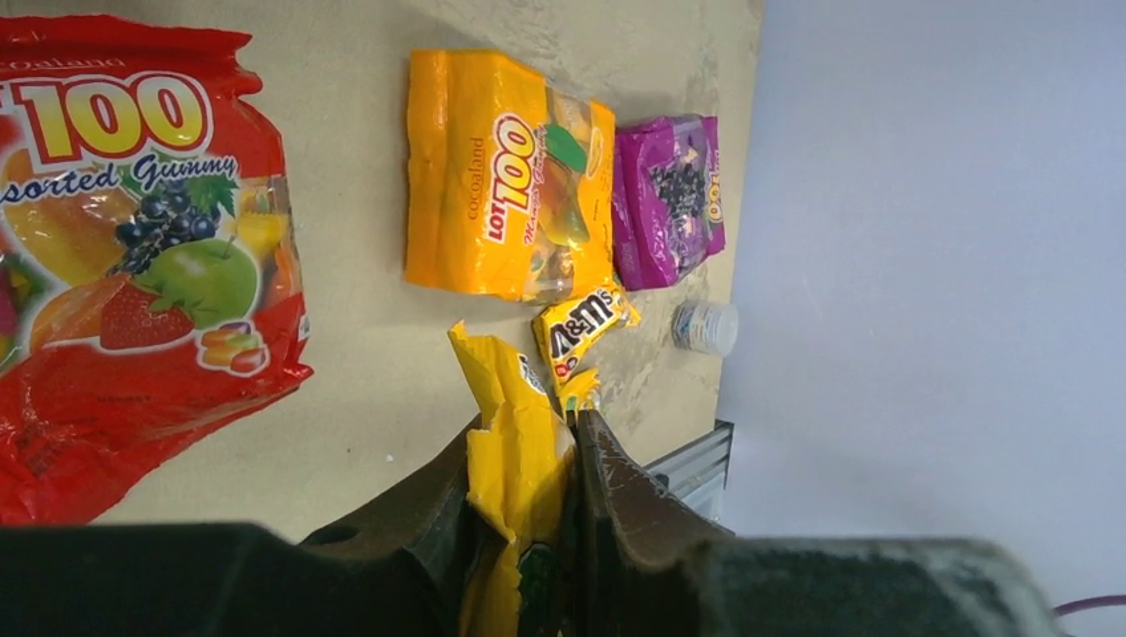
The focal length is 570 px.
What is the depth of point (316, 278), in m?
0.30
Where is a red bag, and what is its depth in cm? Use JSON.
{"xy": [121, 267], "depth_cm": 17.4}
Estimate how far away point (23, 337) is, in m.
0.16
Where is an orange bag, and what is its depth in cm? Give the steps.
Location: (505, 179)
Edges: (509, 300), (511, 58)
Span in the image = √((511 - 509)² + (300 - 58)²) = 242 px
Physical span ≈ 13.2 cm
Distance = focal length × physical span / span in the image = 570 × 13.2 / 242 = 31.1 cm
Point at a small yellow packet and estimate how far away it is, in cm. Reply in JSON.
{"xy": [502, 386], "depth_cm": 10.7}
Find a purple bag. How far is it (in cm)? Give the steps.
Location: (671, 199)
Edges: (661, 117), (671, 285)
Span in the image = √((671 - 661)² + (285 - 117)²) = 168 px
Physical span ≈ 13.9 cm
Distance = focal length × physical span / span in the image = 570 × 13.9 / 168 = 47.2 cm
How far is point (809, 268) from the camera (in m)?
0.73
